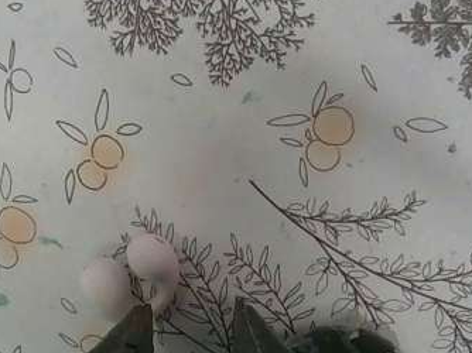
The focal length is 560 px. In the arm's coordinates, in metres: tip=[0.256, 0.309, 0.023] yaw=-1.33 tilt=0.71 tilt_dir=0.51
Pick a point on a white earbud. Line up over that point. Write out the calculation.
White earbud: pixel (150, 254)
Spot straight below the gripper: (199, 309)
Error right in the image: about -0.012 m
Error up in the image: about 0.017 m
Image right, in the arm's axes = (cos(yaw), sin(yaw)) = (cos(-1.33), sin(-1.33)) = (0.238, -0.971)
Image up, in the arm's axes = (-sin(yaw), cos(yaw)) = (0.971, 0.238)
Move = error right * image right + error up * image up = -0.012 * (0.238, -0.971) + 0.017 * (0.971, 0.238) = (0.014, 0.016) m
Goal = tip + move = (0.256, 0.309) + (0.014, 0.016) = (0.270, 0.325) m
Length of the move = sqrt(0.014^2 + 0.016^2) = 0.021 m
Lined up to begin with (within 0.02 m)? 0.021 >= 0.02, so no
